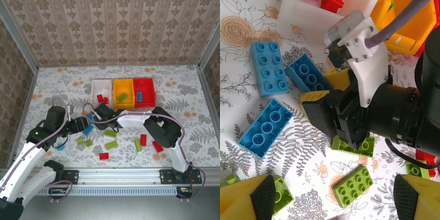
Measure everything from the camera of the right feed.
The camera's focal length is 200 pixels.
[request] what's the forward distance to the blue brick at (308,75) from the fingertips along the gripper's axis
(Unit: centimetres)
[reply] ~19.4 centimetres.
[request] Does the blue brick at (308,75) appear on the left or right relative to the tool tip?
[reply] Left.
